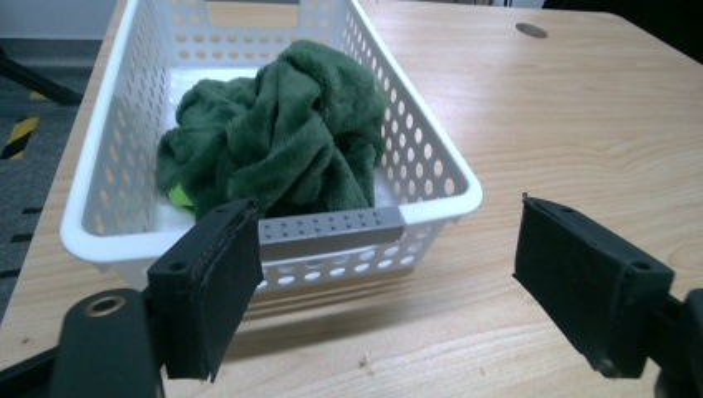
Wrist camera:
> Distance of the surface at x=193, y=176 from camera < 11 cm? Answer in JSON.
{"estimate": false}
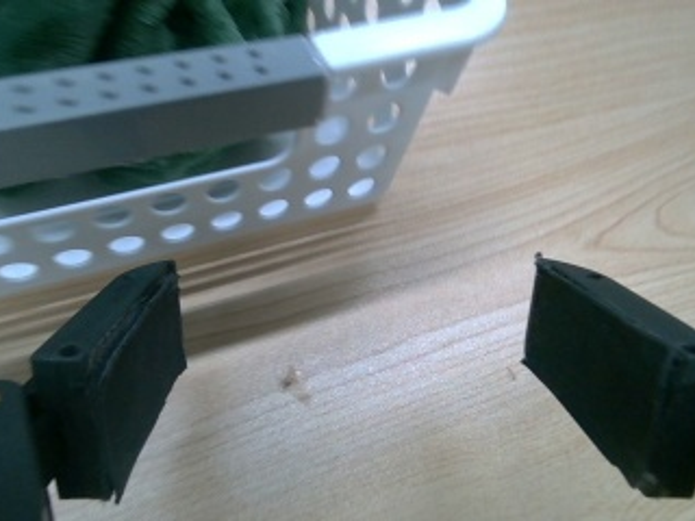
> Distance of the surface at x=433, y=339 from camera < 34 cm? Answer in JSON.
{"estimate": true}
